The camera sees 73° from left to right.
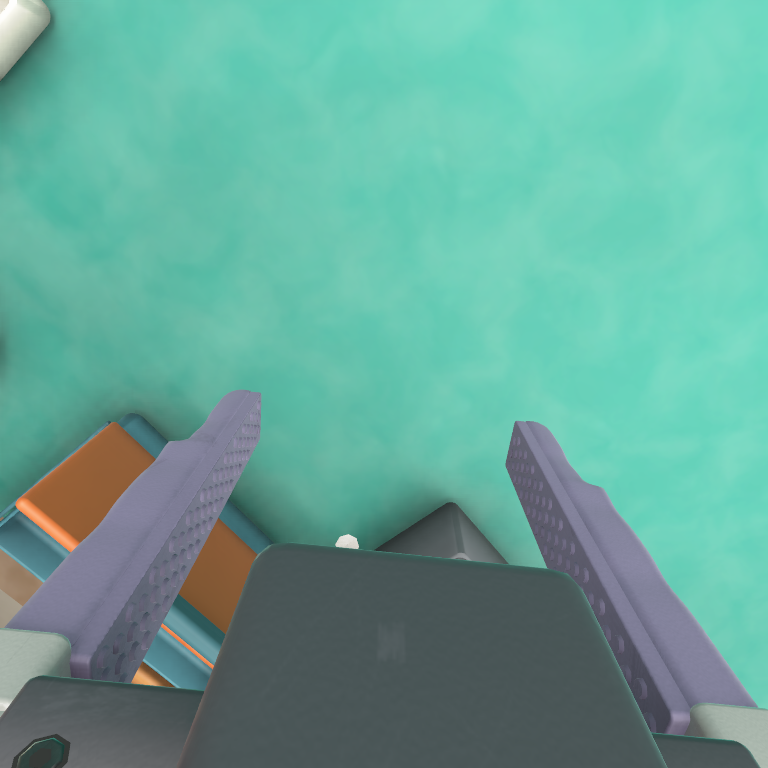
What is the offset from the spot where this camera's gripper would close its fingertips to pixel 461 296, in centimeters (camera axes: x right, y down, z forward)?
(4.9, -7.0, 16.0)

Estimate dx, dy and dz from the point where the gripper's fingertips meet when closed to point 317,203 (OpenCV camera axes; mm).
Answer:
(-41, -123, 142)

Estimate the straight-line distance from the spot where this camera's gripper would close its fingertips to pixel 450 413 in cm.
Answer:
19.5

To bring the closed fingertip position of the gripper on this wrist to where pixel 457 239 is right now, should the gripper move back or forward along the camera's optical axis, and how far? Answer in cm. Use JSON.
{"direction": "forward", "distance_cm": 14.8}

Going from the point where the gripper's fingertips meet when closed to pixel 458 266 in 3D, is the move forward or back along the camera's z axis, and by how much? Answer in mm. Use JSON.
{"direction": "forward", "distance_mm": 154}

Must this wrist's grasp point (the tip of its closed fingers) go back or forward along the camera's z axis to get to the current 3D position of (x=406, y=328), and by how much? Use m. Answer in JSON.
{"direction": "forward", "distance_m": 0.168}

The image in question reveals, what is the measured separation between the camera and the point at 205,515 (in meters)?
0.115

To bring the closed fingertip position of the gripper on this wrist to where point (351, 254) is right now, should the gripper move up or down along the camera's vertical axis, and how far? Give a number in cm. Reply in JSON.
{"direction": "up", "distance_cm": 9.5}

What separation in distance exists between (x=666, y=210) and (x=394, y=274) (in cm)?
16.7

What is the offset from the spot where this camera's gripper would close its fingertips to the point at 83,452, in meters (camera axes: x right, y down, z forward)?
(-0.153, 0.020, 0.094)

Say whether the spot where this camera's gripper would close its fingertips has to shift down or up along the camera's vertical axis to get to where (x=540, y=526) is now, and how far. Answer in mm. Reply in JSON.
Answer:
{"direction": "down", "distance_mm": 22}

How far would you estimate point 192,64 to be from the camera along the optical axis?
28.5cm

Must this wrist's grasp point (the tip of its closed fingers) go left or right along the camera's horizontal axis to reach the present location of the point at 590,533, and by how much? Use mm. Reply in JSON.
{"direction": "right", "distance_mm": 44}

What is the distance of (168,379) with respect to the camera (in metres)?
0.351

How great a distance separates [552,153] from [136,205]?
0.249 meters

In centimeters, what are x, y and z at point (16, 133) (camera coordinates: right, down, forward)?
(-21.3, -14.5, 29.9)

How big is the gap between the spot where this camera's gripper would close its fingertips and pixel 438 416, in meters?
0.194

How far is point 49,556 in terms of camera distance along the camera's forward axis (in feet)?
1.282

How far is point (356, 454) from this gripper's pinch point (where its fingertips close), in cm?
20.6

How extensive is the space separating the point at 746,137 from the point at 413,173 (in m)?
0.190
